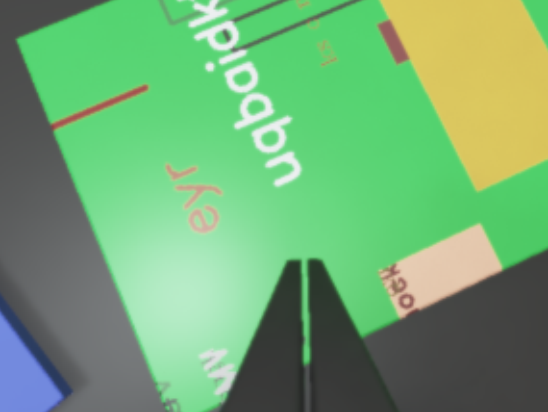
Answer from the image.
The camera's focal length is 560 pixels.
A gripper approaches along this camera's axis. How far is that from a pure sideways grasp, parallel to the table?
83°
